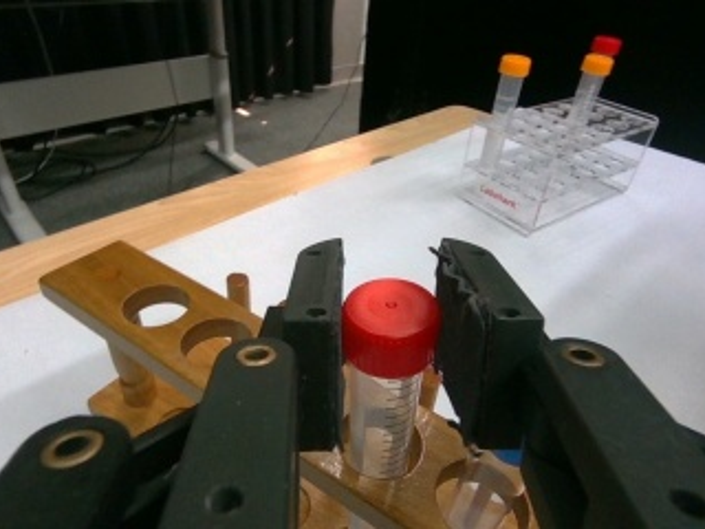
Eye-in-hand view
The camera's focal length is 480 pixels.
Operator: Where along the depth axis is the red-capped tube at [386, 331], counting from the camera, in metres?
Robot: 0.087 metres.
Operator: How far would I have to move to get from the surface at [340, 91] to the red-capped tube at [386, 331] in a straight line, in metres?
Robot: 2.800 metres.
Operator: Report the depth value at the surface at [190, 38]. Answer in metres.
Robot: 2.022 metres.
